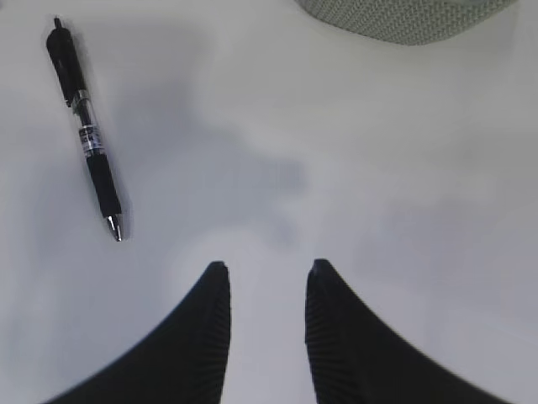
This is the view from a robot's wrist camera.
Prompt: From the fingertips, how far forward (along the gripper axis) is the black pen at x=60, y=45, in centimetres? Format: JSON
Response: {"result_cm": 17.6}

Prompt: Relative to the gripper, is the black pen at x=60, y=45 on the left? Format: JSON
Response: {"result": true}

